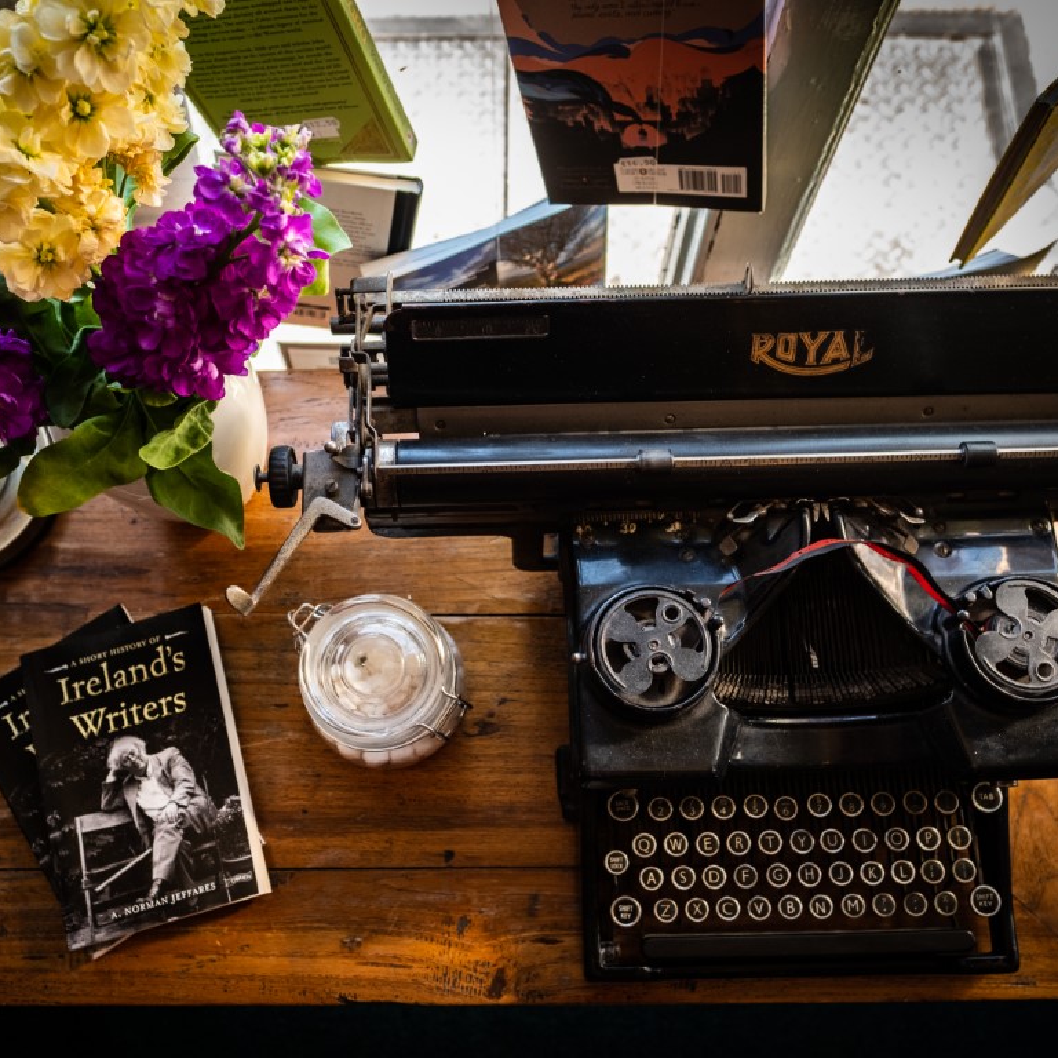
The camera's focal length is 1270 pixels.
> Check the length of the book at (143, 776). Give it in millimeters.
About 190 millimetres
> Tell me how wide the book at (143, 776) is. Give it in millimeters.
About 128 millimetres
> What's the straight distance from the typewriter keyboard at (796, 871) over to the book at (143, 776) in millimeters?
About 407 millimetres
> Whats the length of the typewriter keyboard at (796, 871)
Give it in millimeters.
About 246 millimetres
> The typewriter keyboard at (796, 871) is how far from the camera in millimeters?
About 746 millimetres
